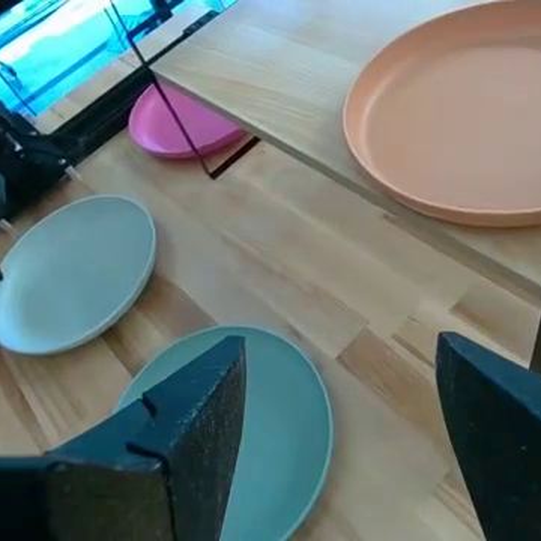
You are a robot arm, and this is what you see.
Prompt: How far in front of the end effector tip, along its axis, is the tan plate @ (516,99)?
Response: 22.3 cm

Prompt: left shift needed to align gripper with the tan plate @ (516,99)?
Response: no

